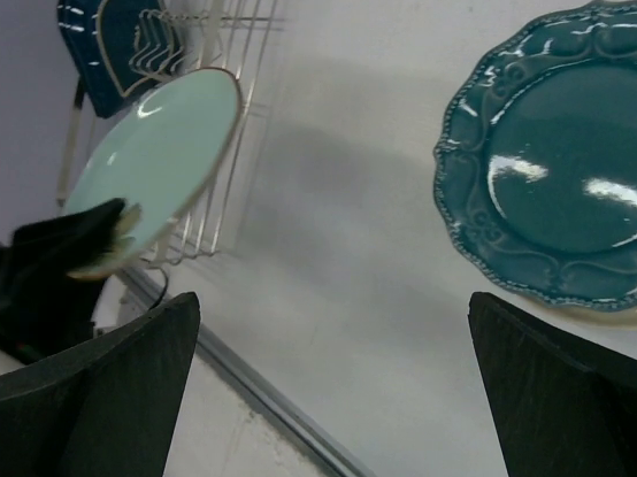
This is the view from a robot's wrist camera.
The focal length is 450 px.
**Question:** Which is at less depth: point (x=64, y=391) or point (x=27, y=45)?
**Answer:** point (x=64, y=391)

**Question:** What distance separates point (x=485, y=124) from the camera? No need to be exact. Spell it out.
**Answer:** three hundred thirty-eight millimetres

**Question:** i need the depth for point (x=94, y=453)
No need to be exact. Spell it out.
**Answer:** eighty-eight millimetres

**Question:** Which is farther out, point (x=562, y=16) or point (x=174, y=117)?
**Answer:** point (x=174, y=117)

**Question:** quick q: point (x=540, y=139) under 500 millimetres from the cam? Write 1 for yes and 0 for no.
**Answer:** 1

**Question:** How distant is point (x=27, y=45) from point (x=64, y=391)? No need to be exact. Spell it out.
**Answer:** eight hundred two millimetres

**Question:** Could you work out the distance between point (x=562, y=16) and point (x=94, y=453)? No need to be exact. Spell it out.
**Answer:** three hundred fifty-two millimetres

